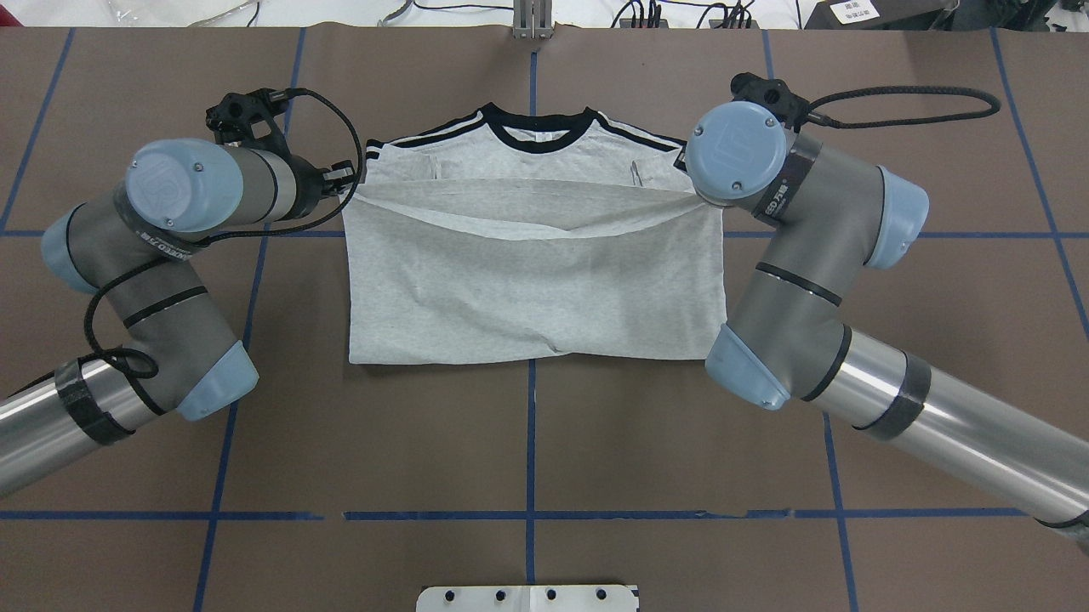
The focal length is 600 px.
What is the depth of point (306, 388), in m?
0.815
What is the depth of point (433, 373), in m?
0.824
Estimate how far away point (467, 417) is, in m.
0.799
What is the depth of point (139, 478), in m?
0.764
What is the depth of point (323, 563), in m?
0.734
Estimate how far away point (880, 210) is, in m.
0.464
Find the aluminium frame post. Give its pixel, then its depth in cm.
(531, 19), 99.2 cm
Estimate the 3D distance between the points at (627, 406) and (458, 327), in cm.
26.0
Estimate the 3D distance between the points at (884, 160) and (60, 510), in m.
1.269
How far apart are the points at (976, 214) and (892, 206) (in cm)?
60.7
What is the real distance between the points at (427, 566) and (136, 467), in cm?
40.1
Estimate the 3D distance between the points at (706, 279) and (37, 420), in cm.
75.4
